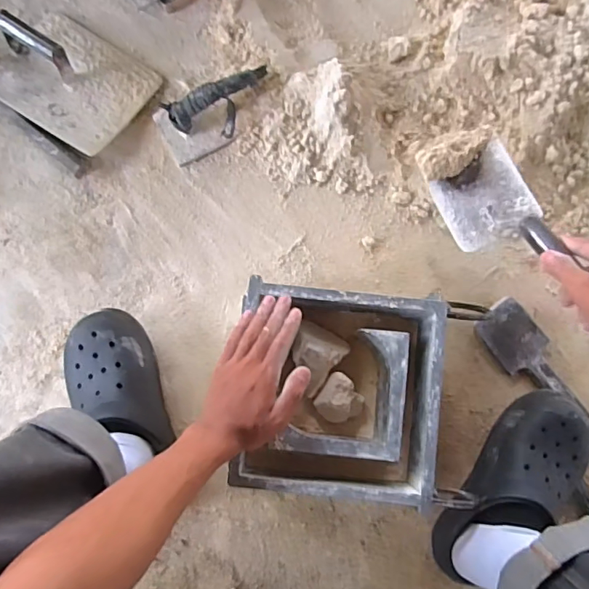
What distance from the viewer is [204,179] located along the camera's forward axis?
0.76 meters

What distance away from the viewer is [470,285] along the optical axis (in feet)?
2.35

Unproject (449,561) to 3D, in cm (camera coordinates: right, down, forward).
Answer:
(19.8, 34.0, 59.2)

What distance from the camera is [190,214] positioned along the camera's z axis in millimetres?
744

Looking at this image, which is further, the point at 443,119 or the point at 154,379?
the point at 443,119

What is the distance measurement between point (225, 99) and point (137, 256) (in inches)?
10.08

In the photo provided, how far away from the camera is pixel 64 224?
2.433ft

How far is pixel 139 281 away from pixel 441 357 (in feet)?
1.41

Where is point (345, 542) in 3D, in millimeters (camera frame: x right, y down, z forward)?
(69, 339, 641)

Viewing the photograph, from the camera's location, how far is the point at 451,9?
78.3cm

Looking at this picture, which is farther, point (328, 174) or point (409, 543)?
point (328, 174)

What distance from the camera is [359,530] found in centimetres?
64.3

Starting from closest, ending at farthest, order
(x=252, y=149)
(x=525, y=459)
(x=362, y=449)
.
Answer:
(x=362, y=449), (x=525, y=459), (x=252, y=149)

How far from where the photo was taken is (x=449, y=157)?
60.3 cm

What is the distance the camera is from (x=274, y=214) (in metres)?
0.74

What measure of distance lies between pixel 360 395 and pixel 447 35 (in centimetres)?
52.0

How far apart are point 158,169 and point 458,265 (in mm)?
461

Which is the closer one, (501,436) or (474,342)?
(501,436)

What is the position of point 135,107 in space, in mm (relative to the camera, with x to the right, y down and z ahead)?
(-234, -269, 771)

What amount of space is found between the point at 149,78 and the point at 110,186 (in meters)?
0.17

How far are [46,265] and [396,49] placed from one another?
59.4 centimetres

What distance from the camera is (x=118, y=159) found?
0.76 m

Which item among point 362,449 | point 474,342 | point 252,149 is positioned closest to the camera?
point 362,449
